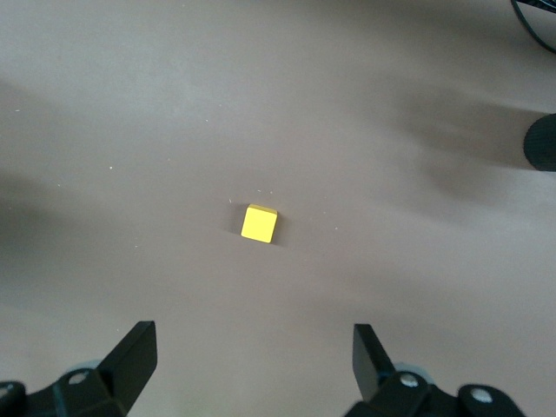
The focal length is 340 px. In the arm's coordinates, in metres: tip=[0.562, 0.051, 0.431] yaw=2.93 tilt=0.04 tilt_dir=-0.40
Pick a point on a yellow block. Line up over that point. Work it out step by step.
Yellow block: at (259, 223)
Going straight down, the gripper lands at: (282, 216)
Error right in the picture ≈ -0.036 m
Error up in the picture ≈ -0.005 m
Picture right, in the arm's axes = (cos(yaw), sin(yaw)) = (cos(2.93), sin(2.93)) = (-0.978, 0.210)
Picture up, in the arm's axes = (-sin(yaw), cos(yaw)) = (-0.210, -0.978)
Move = error right · picture right + error up · picture up = -0.036 · (-0.978, 0.210) + (-0.005) · (-0.210, -0.978) = (0.036, -0.003) m
New position = tip + move = (0.562, 0.051) + (0.036, -0.003) = (0.598, 0.048) m
Distance to move = √(0.036² + (-0.003)²) = 0.036 m
Lined up before moving (within 0.02 m)? 0.036 ≥ 0.02, so no
